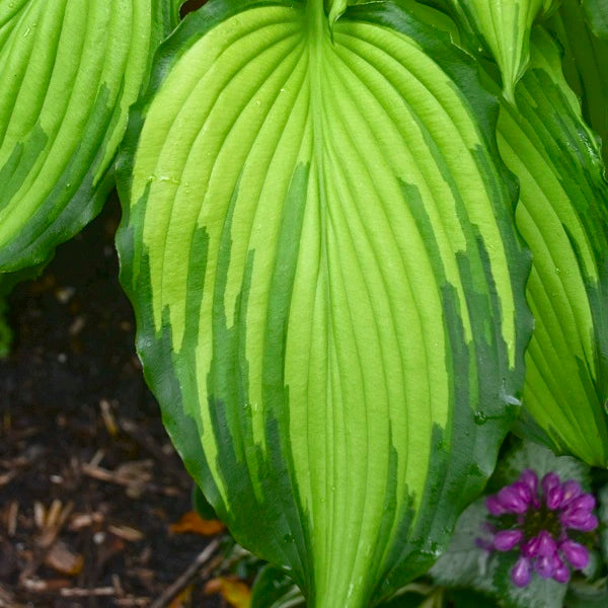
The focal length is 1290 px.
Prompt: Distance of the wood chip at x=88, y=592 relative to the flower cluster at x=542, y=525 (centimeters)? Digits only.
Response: 26.6

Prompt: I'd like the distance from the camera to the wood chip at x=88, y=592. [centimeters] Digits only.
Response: 69.1

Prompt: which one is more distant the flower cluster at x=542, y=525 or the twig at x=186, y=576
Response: twig

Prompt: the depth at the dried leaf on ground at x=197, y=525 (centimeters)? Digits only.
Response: 69.9

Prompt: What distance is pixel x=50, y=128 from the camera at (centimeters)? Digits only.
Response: 48.0

